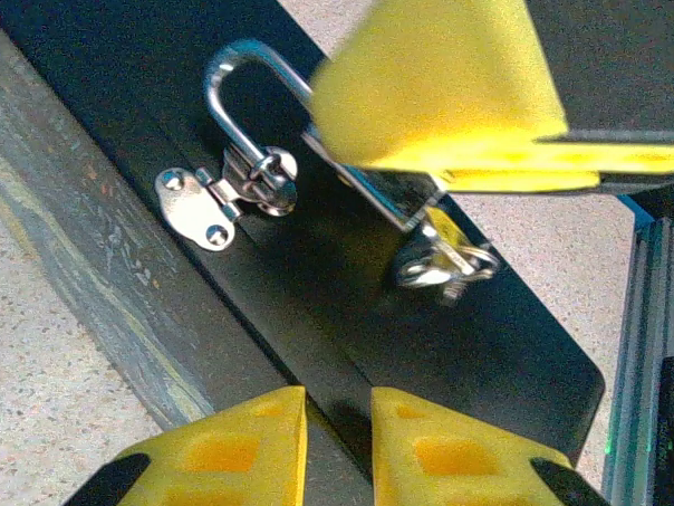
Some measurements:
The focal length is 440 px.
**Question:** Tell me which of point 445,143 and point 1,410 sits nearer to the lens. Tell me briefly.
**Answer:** Point 445,143, by the look of it.

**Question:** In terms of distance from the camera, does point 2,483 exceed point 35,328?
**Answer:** no

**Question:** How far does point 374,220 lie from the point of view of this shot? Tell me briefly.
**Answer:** Roughly 120 mm.

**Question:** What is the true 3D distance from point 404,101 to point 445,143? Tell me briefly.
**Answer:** Somewhere around 9 mm.

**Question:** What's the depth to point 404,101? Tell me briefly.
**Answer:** Roughly 66 mm from the viewpoint.

